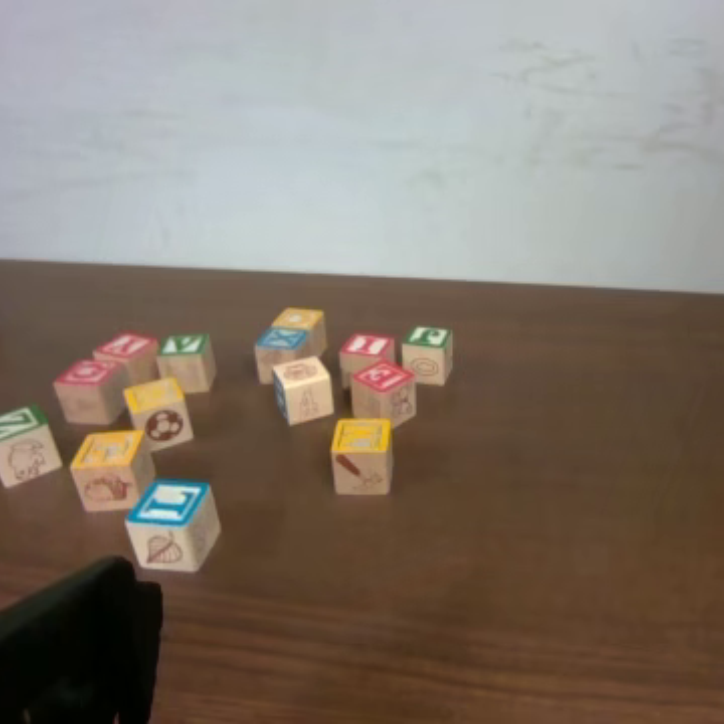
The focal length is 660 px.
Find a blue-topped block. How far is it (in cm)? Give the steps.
Pixel: (169, 515)
Edge pixels: (127, 525), (220, 525)
Span in the image = 220 − 127 = 93 px
Real span ≈ 4.3 cm
Distance from the camera = focal length × real span / span in the image = 660 × 4.3 / 93 = 30.5 cm
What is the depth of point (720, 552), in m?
0.333
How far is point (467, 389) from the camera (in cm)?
46.5
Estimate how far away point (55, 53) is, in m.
0.565
